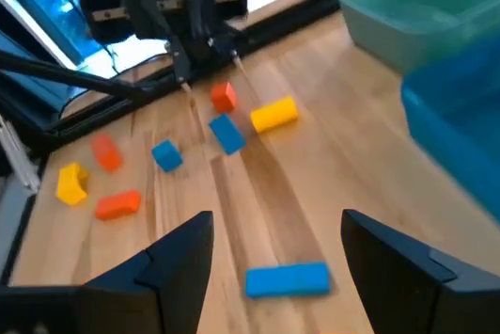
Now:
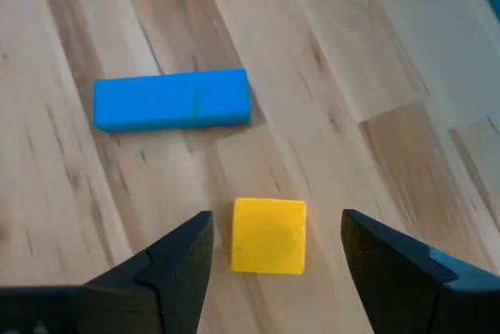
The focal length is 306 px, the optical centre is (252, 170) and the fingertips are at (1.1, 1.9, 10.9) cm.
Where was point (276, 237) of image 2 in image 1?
out of view
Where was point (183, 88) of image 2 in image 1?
[291, 273]
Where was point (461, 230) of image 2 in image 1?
out of view
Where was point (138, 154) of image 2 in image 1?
[266, 312]
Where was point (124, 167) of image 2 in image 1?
[258, 319]
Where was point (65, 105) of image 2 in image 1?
[230, 282]
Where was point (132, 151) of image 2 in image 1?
[262, 310]
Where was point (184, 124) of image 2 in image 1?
[292, 293]
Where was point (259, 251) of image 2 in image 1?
out of view
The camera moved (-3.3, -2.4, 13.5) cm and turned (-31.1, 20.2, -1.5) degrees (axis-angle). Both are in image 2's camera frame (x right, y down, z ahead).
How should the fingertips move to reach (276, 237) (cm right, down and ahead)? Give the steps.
Same point in image 1: out of view, so can't triangulate
Depth ≈ 14.0 cm
Right of the camera = (x − centre x) × depth / focal length = (276 − 252) × 14.0 / 306 = 1.1 cm
Down from the camera = (y − centre y) × depth / focal length = (237 − 170) × 14.0 / 306 = 3.1 cm
From the fingertips = (right, down, depth) − fingertips = (1.1, 3.1, 14.0) − (1.1, 1.9, 10.9) = (0.0, 1.2, 3.1) cm
Between the fingers? no
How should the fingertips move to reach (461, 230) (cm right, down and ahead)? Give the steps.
Same point in image 1: out of view, so can't triangulate
Depth ≈ 15.8 cm
Right of the camera ≈ 11.0 cm
Down from the camera ≈ 3.2 cm
From the fingertips = (right, down, depth) − fingertips = (11.0, 3.2, 15.8) − (1.1, 1.9, 10.9) = (9.9, 1.3, 4.9) cm
Between the fingers? no
